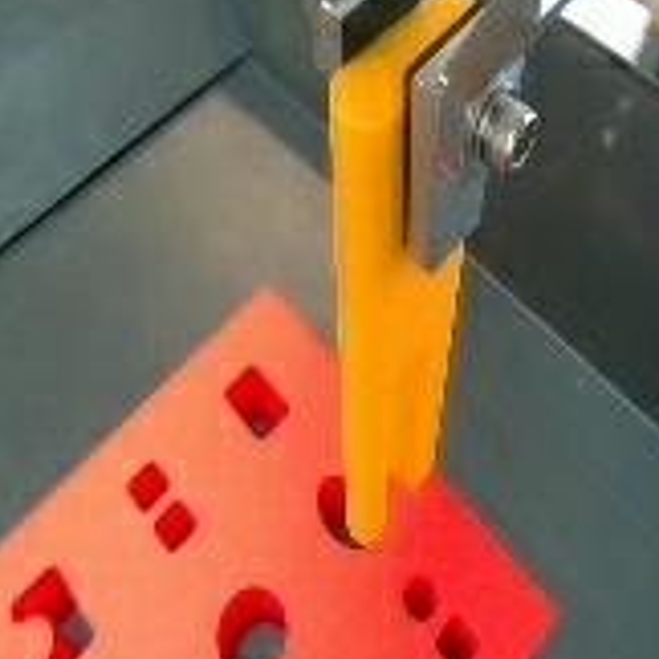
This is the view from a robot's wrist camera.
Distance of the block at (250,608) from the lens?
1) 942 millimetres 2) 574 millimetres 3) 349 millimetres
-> 3)
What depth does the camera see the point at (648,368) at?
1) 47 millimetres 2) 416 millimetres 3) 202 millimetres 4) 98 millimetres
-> 2)
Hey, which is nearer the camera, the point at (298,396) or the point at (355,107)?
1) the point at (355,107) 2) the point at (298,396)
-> 1)
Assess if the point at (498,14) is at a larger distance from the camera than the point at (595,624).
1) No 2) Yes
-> 1)
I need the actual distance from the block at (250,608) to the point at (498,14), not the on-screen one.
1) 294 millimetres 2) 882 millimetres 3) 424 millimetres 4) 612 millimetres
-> 1)
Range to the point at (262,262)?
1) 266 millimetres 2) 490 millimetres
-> 2)
